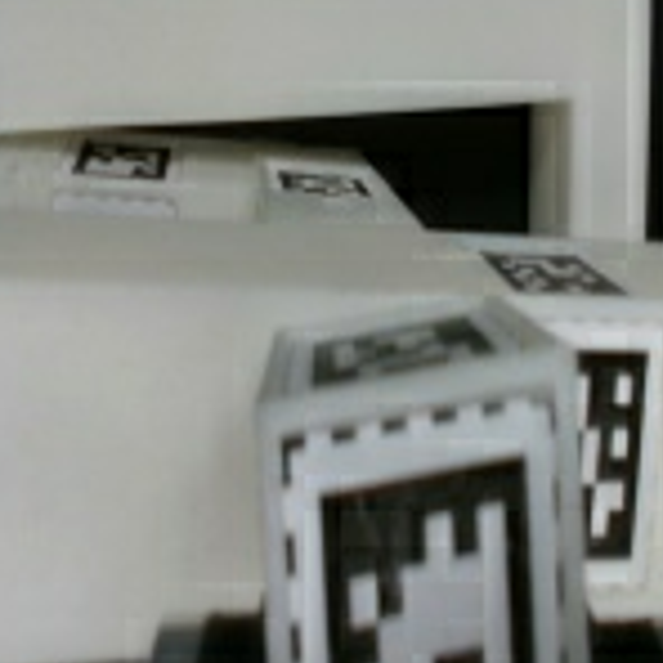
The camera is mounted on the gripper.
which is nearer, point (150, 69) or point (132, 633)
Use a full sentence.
For point (150, 69) versus point (132, 633), closer to the camera is point (132, 633).
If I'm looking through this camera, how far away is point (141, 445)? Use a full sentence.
Seen from the camera, point (141, 445) lies at a depth of 10.2 cm.
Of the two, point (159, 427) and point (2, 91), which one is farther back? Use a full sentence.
In this photo, of point (159, 427) and point (2, 91), the more distant one is point (2, 91).
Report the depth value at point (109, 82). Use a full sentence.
The picture puts point (109, 82) at a depth of 16.2 cm.
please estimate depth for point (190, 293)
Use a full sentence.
Point (190, 293) appears at a camera distance of 10.0 cm.
